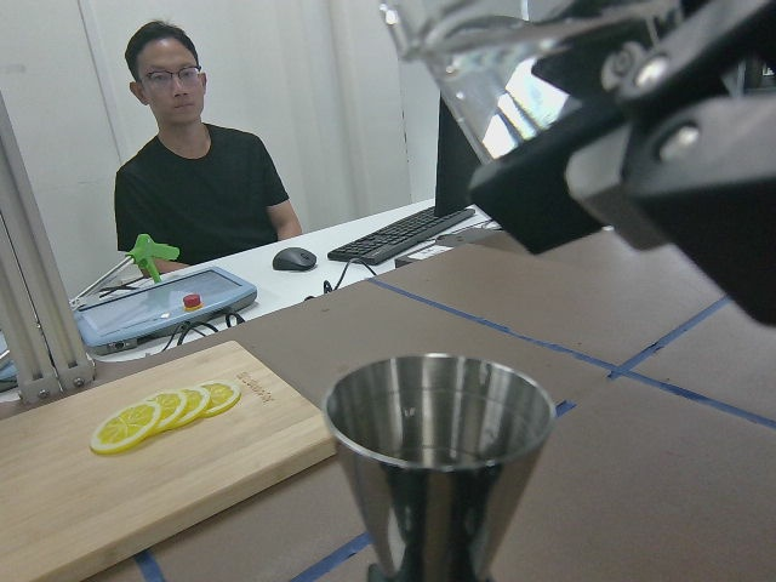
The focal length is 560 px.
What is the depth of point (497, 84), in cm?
10.1
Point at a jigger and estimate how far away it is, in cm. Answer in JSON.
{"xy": [440, 433], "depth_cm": 14.3}
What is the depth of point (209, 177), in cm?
160.9
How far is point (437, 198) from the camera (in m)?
0.959
